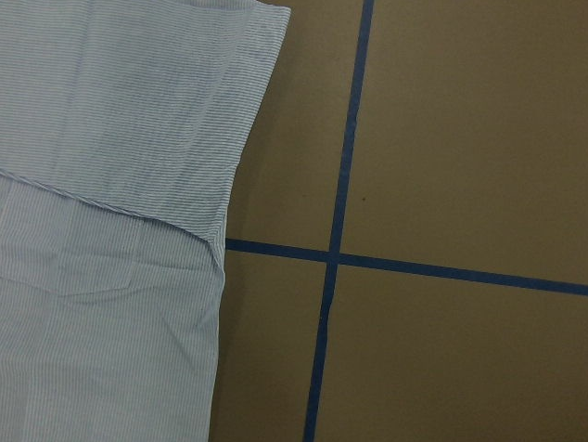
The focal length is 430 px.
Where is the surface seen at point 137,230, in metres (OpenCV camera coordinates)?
(-0.134, 0.008, 0.369)

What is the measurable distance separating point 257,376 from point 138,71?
28.6cm

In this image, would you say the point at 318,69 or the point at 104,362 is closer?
the point at 104,362

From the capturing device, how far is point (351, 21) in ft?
1.322

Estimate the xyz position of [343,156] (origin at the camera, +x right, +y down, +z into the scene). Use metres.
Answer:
(0.046, -0.059, 0.393)

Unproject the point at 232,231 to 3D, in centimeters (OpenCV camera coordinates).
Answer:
(-5.5, 0.9, 38.0)

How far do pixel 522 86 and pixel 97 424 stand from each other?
490mm

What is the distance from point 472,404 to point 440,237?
153 millimetres

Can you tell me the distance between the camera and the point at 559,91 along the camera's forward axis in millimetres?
415

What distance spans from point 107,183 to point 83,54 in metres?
0.117

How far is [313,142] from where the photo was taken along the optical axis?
0.392 metres

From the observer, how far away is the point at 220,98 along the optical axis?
1.224 feet

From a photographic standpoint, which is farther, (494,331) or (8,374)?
(494,331)

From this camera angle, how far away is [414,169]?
397mm

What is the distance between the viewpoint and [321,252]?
385 mm

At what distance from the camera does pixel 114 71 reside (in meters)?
0.377

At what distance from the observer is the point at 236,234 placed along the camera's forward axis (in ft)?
1.247

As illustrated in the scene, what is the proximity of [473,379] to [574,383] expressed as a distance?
3.89 inches

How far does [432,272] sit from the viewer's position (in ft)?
1.286

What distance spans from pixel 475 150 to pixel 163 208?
11.42 inches
